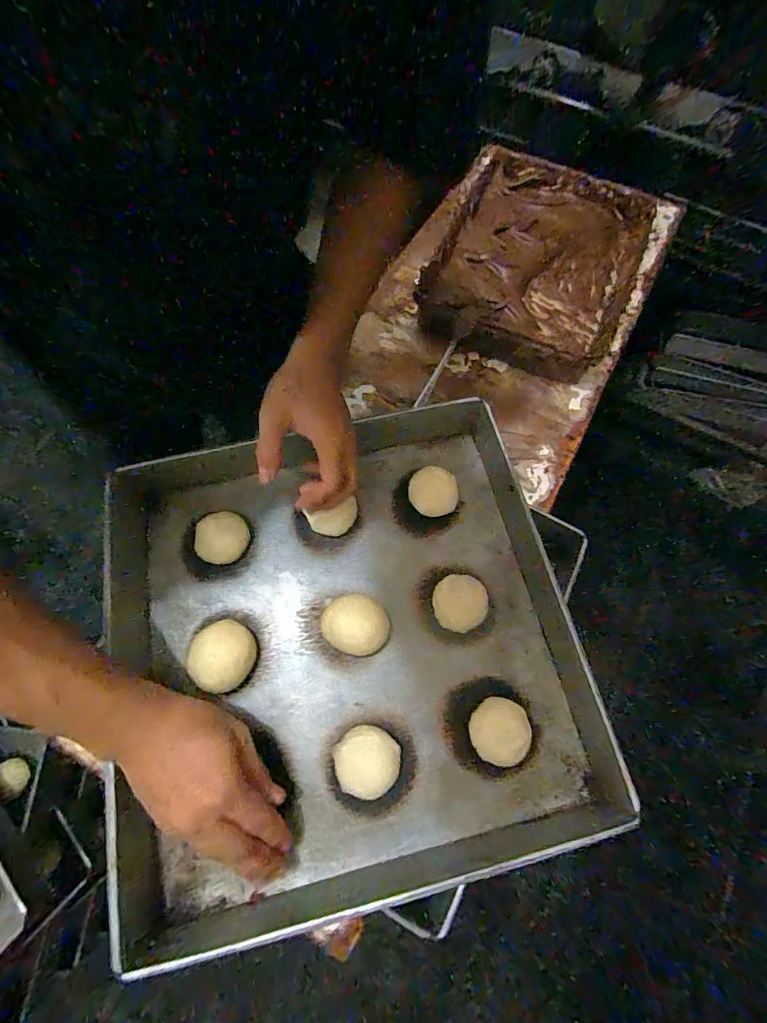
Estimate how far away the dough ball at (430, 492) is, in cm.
47.3
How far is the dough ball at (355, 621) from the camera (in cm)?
42.4
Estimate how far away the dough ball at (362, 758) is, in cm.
38.0
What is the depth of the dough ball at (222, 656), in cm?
40.6
